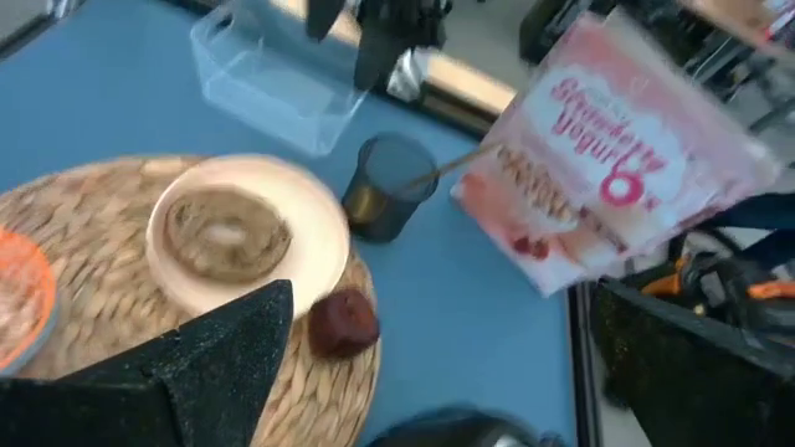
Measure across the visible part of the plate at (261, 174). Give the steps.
True size ≈ 18.4 cm
Edges: (147, 232), (349, 239)
Size in the image = √((349 - 147)² + (239 - 232)²) = 202 px
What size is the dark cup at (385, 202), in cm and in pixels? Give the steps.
True size ≈ 12.2 cm
Edges: (372, 241), (409, 137)
Size in the image = √((409 - 372)² + (241 - 137)²) = 110 px
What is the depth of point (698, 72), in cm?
312.1
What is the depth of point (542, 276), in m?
0.516
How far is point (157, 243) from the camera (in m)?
0.350
